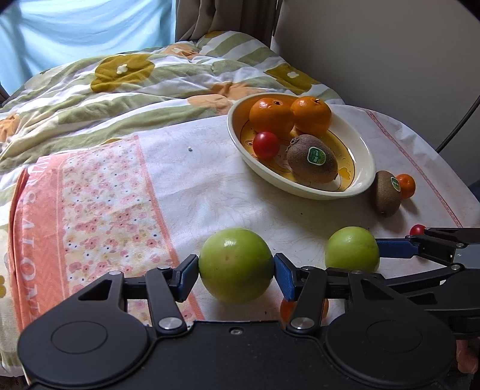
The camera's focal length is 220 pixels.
**Question:** need width of the green apple located at [236, 264]
No need to be exact. Reply in plain English.
**Answer:** The true width of the green apple located at [236, 264] is 46 mm.

